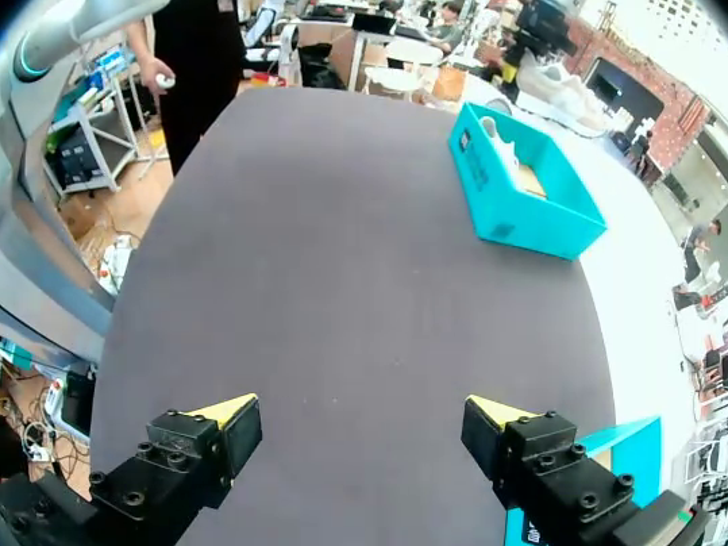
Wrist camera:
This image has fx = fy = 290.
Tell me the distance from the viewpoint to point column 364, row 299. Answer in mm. Maybe 422 millimetres.
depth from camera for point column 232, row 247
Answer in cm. Point column 232, row 247 sits about 43.2 centimetres away.
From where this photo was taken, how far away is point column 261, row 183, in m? Around 0.518 metres.
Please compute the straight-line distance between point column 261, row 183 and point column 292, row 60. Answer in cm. I'd say 187.5 centimetres.
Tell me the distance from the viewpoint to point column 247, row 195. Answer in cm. The camera is 49.6 centimetres from point column 247, row 195.
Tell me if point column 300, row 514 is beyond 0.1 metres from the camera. Yes
